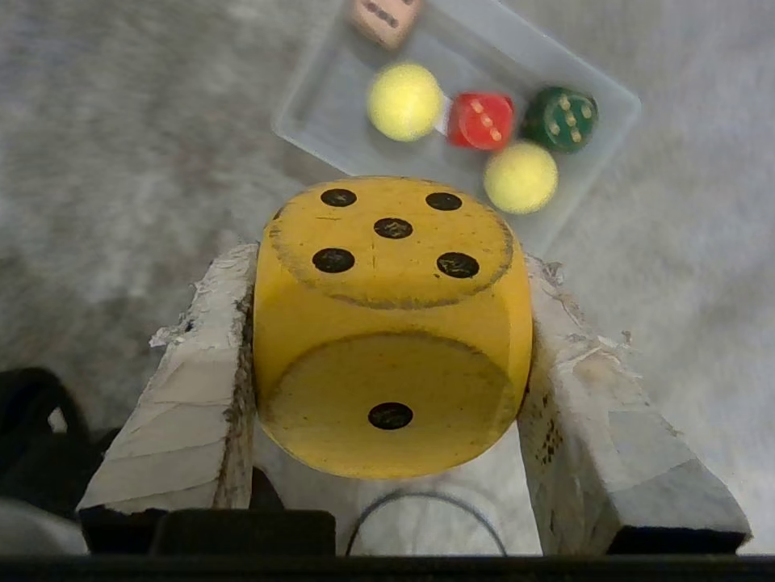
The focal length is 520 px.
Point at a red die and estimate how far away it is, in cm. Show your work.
Pixel: (479, 124)
Opposite edges: (449, 117), (512, 124)
Apparent span = √((512 - 449)² + (124 - 117)²) = 63 px
Real span ≈ 5.6 cm
Distance = focal length × real span / apparent span = 520 × 5.6 / 63 = 46.2 cm
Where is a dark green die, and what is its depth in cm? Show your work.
Pixel: (562, 115)
Opposite edges: (528, 104), (591, 133)
Apparent span = √((591 - 528)² + (133 - 104)²) = 69 px
Real span ≈ 6.1 cm
Distance = focal length × real span / apparent span = 520 × 6.1 / 69 = 46.0 cm
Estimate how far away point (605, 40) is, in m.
0.492
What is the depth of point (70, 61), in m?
0.475
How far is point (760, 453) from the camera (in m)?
0.679
